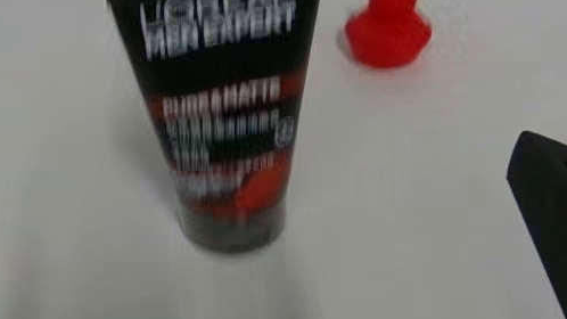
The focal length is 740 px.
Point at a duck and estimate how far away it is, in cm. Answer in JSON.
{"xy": [388, 22], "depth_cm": 39.5}
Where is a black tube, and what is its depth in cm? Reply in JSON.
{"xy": [227, 100], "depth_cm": 27.2}
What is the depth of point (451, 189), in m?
0.341
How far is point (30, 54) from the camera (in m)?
0.453
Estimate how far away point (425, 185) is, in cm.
34.3
